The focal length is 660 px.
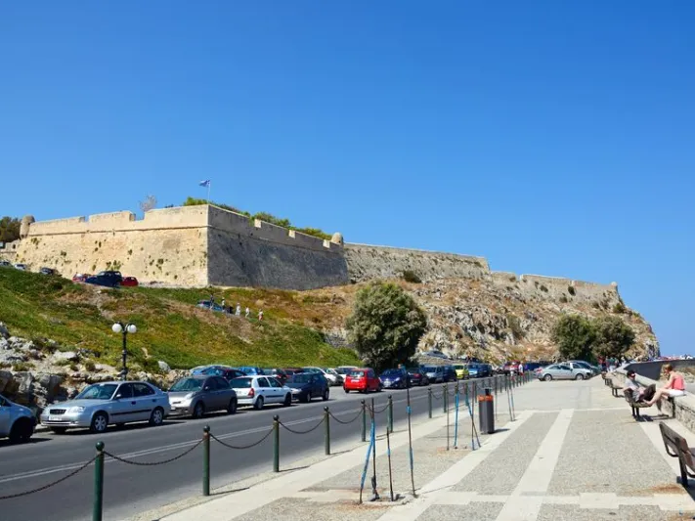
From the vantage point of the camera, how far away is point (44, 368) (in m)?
24.0

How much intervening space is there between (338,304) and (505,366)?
17.1 meters

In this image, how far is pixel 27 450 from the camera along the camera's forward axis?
1461cm

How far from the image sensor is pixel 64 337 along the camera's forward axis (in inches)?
1156

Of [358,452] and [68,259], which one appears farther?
[68,259]

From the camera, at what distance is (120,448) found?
14641 mm

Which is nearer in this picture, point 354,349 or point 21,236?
point 354,349

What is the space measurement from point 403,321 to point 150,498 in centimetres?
4265

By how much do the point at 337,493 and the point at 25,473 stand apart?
571 cm

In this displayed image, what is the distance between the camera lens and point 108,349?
97.3 ft

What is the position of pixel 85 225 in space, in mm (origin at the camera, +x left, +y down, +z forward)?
(25771, -3456, 65699)

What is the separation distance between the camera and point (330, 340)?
5550cm

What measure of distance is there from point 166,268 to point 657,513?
186 ft

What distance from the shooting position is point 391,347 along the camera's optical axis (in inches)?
1991

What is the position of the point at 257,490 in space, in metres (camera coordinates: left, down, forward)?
(1.28, 3.28, 9.50)

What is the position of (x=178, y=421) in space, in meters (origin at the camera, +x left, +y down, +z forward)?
(5.44, 5.19, 21.42)

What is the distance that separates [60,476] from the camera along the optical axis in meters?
10.9

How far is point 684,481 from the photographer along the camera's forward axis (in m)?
8.14

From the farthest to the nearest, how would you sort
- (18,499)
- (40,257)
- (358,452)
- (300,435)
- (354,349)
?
1. (40,257)
2. (354,349)
3. (300,435)
4. (358,452)
5. (18,499)

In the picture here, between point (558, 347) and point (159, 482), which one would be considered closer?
point (159, 482)

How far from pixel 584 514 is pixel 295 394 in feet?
75.8

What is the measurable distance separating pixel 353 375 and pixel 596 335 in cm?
4319

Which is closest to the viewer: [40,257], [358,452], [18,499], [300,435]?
[18,499]
